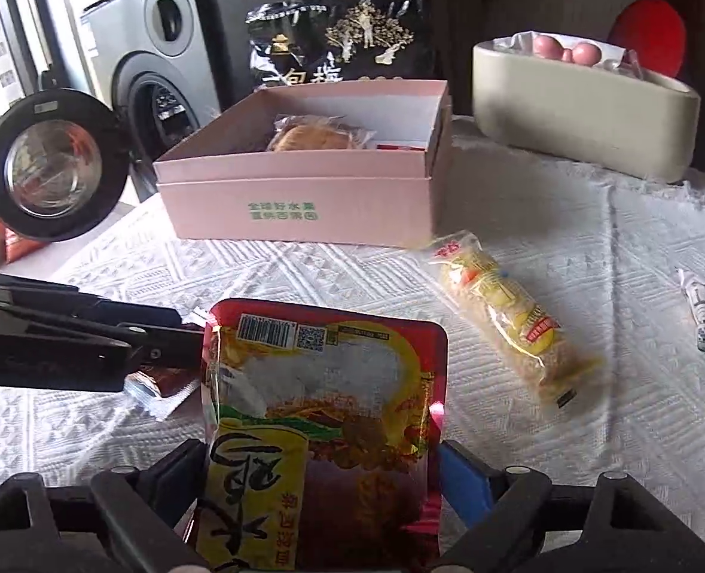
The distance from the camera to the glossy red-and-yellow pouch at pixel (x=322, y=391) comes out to 11.0 centimetres.
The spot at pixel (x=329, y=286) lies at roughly 26.9 centimetres from the camera.
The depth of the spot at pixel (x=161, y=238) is 34.4 centimetres.
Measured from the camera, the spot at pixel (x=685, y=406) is 17.4 centimetres away.
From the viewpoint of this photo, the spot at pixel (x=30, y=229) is 113.4 centimetres away.
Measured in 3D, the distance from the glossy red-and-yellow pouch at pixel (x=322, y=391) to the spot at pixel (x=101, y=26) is 128.6 centimetres.
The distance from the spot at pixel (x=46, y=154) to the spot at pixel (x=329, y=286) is 129.7 centimetres.
